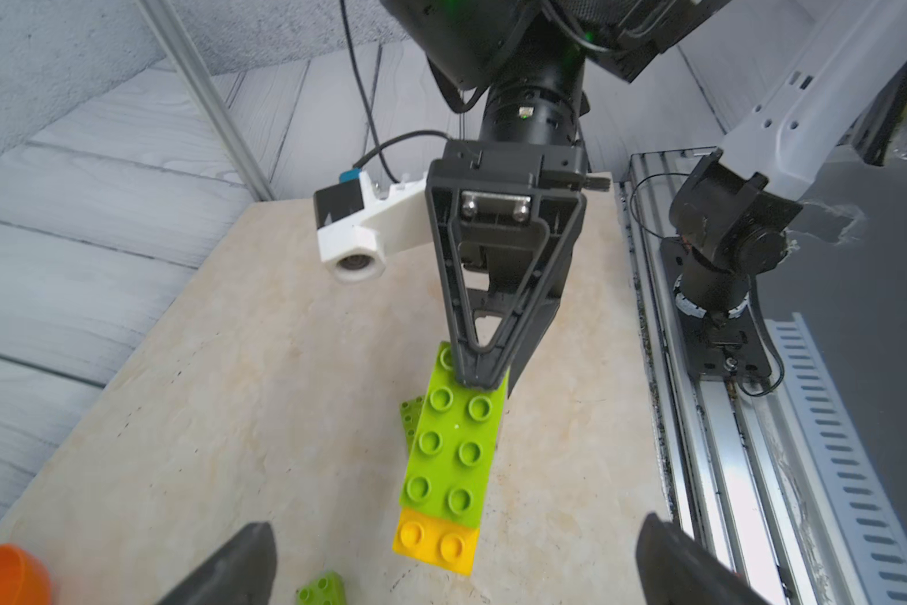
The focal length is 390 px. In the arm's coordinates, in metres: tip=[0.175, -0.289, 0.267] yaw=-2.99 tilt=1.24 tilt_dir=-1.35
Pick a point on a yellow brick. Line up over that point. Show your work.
Yellow brick: pixel (437, 540)
Spot straight below the gripper: below the picture
Gap right in the picture ≈ -0.015 m
Gap up in the picture ≈ 0.014 m
Picture right, in the arm's axes = (cos(yaw), sin(yaw)) = (cos(-2.99), sin(-2.99)) = (-0.989, -0.151)
Picture up, in the arm's axes = (-sin(yaw), cos(yaw)) = (0.151, -0.989)
Move = gap right * picture right + gap up * picture up = -0.015 * (-0.989, -0.151) + 0.014 * (0.151, -0.989) = (0.017, -0.012) m
New position = tip + move = (0.175, -0.289) + (0.017, -0.012) = (0.192, -0.301) m
Distance to move = sqrt(0.017^2 + (-0.012)^2) = 0.021 m
Lined up before moving (within 0.02 m)? 0.021 >= 0.02, so no
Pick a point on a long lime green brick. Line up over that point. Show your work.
Long lime green brick: pixel (451, 458)
Spot straight below the gripper: below the picture
Gap right in the picture ≈ -0.007 m
Gap up in the picture ≈ 0.038 m
Picture right, in the arm's axes = (cos(yaw), sin(yaw)) = (cos(-2.99), sin(-2.99)) = (-0.989, -0.151)
Picture up, in the arm's axes = (-sin(yaw), cos(yaw)) = (0.151, -0.989)
Move = gap right * picture right + gap up * picture up = -0.007 * (-0.989, -0.151) + 0.038 * (0.151, -0.989) = (0.013, -0.037) m
New position = tip + move = (0.175, -0.289) + (0.013, -0.037) = (0.188, -0.326) m
Distance to move = sqrt(0.013^2 + (-0.037)^2) = 0.039 m
Lined up before moving (within 0.02 m)? 0.039 >= 0.02, so no
